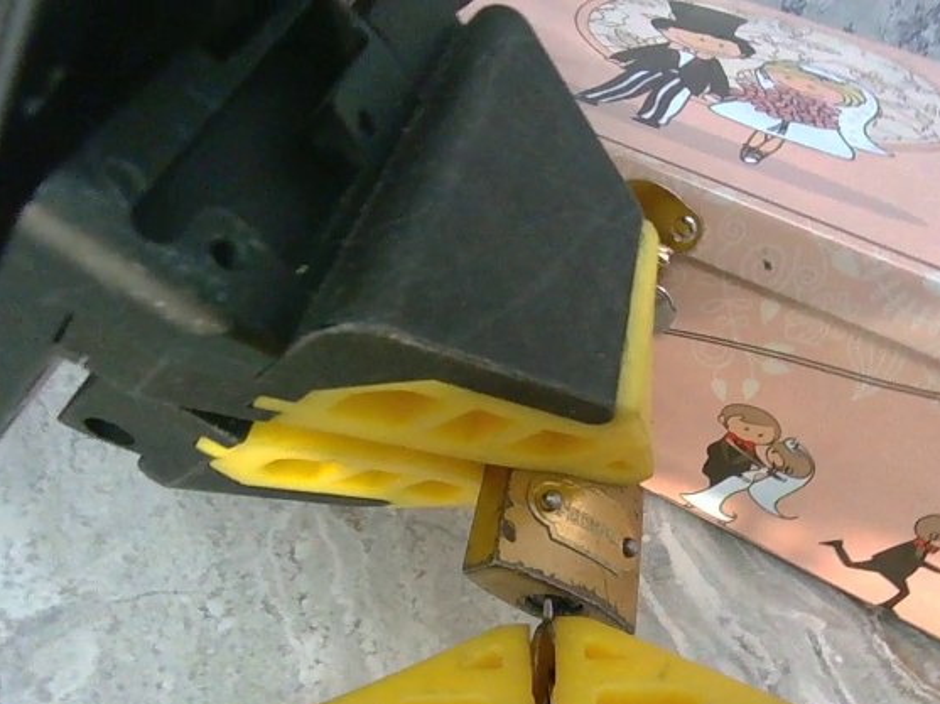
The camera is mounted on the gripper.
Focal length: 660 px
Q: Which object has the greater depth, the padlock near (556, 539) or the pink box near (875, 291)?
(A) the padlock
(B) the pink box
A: (B)
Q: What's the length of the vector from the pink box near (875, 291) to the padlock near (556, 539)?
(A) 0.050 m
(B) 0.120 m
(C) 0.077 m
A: (C)
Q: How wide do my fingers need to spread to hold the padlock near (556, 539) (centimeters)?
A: 1.7 cm
